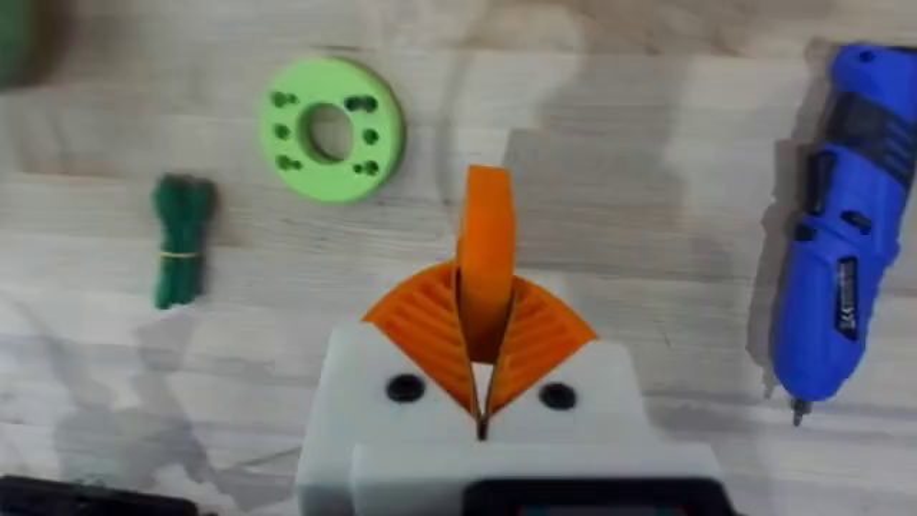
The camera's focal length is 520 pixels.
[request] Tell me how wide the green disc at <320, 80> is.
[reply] 9.1cm
